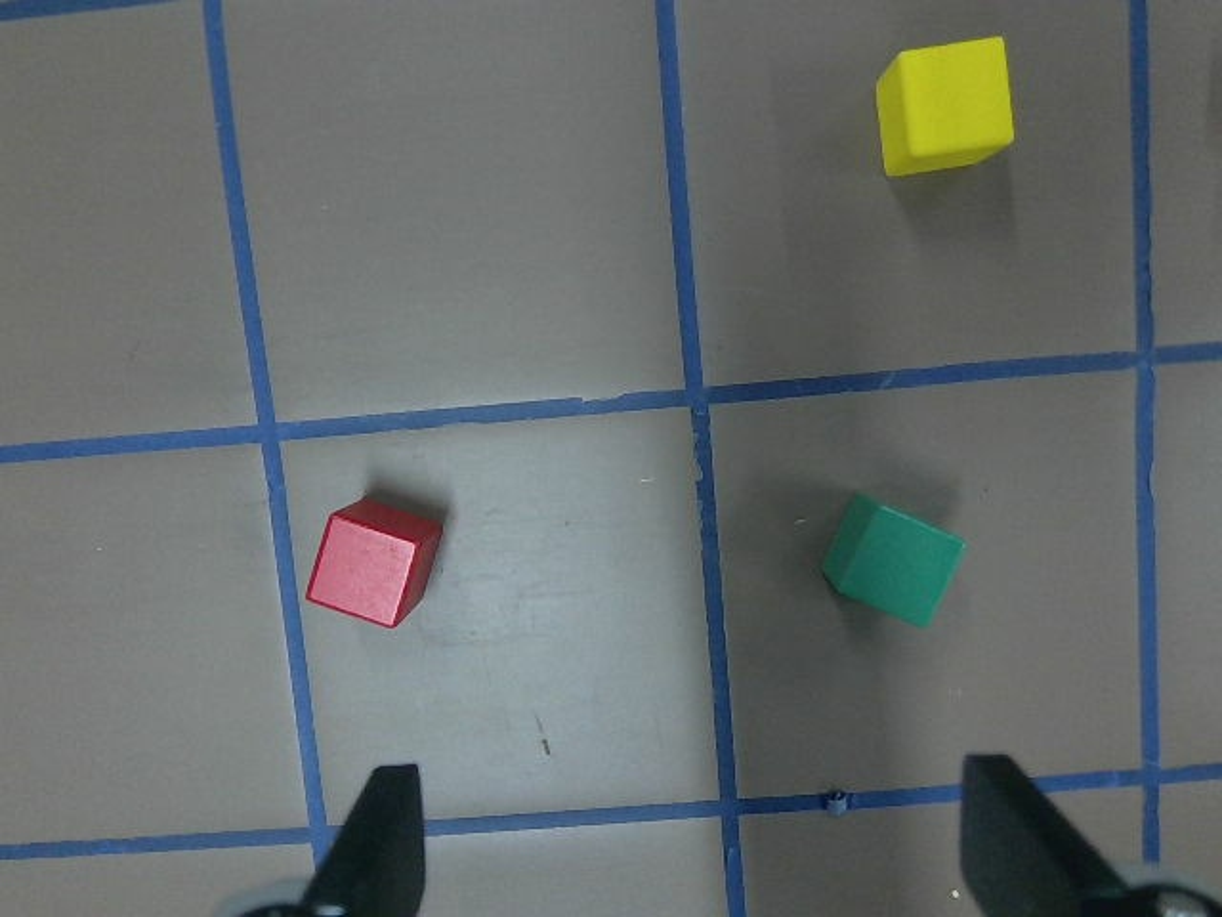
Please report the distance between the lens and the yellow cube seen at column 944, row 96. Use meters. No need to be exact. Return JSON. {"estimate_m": 0.41}
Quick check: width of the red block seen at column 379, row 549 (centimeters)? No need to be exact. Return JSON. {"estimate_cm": 6}
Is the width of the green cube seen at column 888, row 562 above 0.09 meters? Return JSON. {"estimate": false}
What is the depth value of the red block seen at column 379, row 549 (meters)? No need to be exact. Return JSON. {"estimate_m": 0.45}
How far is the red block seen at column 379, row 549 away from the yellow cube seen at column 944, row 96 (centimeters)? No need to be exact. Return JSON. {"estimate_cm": 35}
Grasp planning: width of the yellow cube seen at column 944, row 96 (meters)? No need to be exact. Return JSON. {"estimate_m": 0.06}
